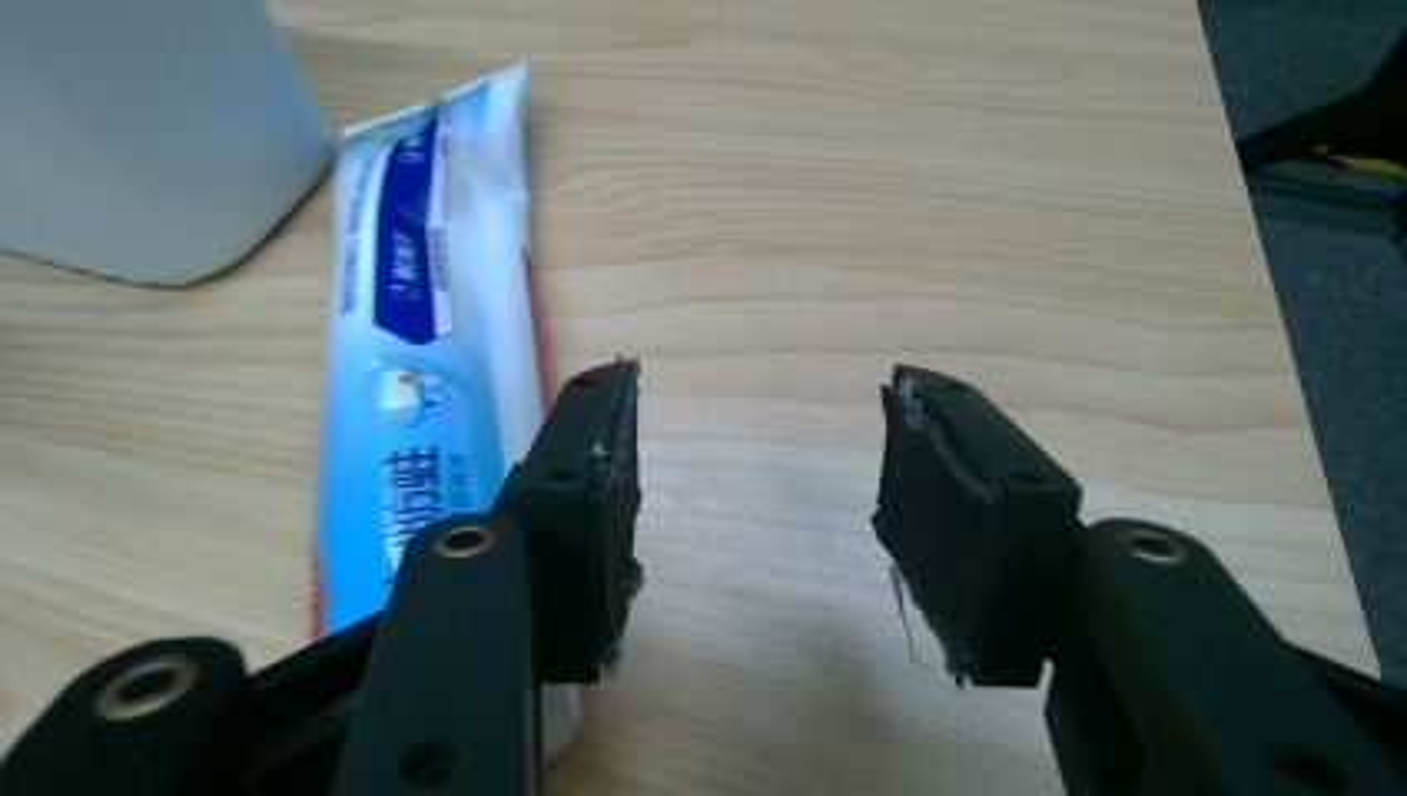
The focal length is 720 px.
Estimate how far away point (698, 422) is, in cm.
15.4
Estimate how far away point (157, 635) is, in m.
0.133
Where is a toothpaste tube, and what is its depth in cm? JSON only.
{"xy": [433, 406], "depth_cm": 12.1}
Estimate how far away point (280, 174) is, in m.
0.189
